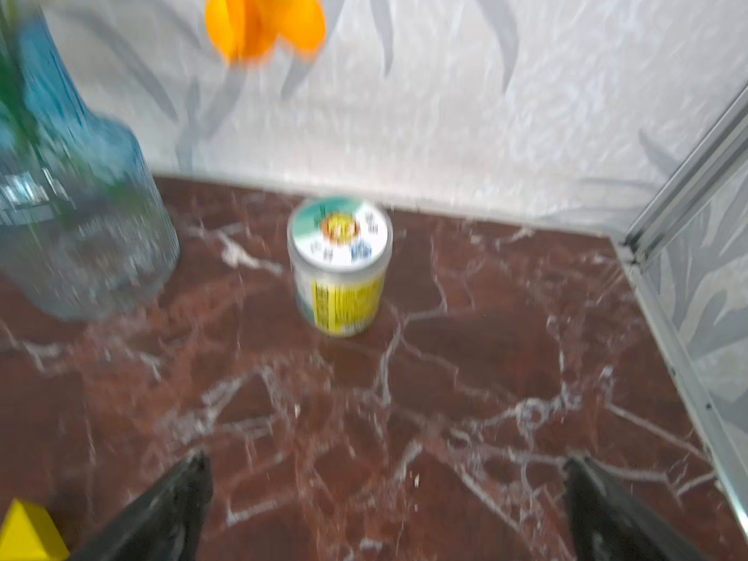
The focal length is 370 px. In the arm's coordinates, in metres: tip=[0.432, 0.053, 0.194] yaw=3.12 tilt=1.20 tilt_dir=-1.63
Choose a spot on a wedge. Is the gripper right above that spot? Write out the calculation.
Wedge: pixel (26, 535)
Where the gripper would land: (361, 554)
Gap right in the picture ≈ -0.189 m
Gap up in the picture ≈ 0.003 m
Picture right, in the arm's axes = (cos(yaw), sin(yaw)) = (cos(3.12), sin(3.12)) = (-1.000, 0.022)
Picture up, in the arm's axes = (-sin(yaw), cos(yaw)) = (-0.022, -1.000)
Move = gap right · picture right + gap up · picture up = -0.189 · (-1.000, 0.022) + 0.003 · (-0.022, -1.000) = (0.189, -0.007) m
Target = tip + move = (0.432, 0.053) + (0.189, -0.007) = (0.621, 0.046) m
Length of the move = √(0.189² + (-0.007)²) = 0.189 m
Lined up (within 0.02 m)? 0.189 ≥ 0.02, so no
